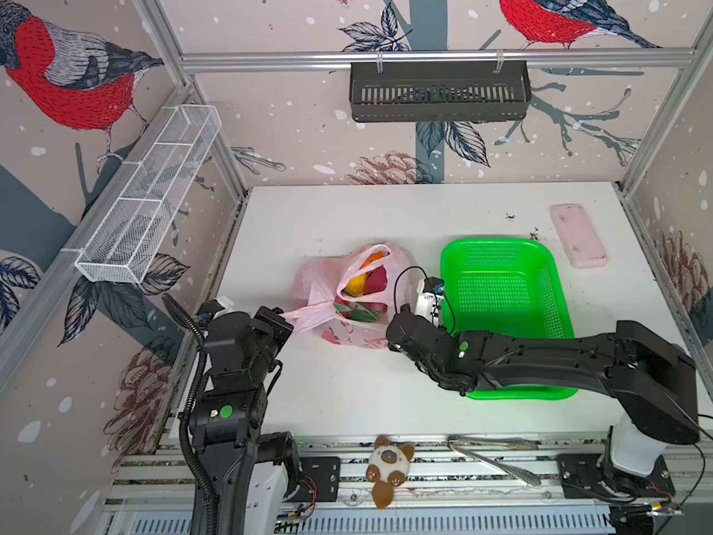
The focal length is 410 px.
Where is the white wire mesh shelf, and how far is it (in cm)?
(139, 207), 77.9 cm
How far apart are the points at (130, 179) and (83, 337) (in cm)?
28.7
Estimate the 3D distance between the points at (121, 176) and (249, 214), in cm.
44.8
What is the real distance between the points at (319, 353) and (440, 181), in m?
0.65
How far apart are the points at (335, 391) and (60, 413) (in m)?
0.46
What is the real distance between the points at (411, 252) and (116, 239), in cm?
63.5
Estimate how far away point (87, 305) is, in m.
0.71
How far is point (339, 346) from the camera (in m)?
0.88
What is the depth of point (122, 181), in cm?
75.4
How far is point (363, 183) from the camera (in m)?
1.29
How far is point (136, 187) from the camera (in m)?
0.79
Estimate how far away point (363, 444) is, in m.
0.81
